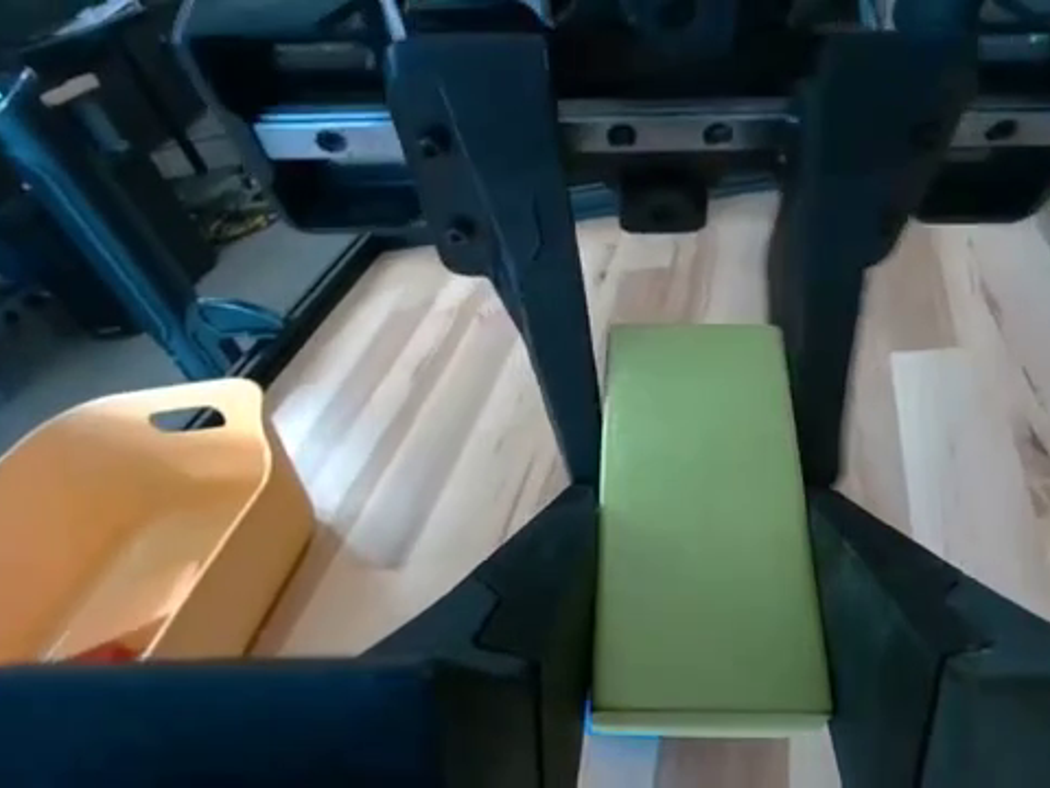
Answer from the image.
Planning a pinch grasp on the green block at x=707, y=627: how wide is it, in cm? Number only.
2.7
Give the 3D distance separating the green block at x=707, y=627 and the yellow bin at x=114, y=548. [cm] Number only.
41.2
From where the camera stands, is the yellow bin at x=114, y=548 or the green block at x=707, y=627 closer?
green block
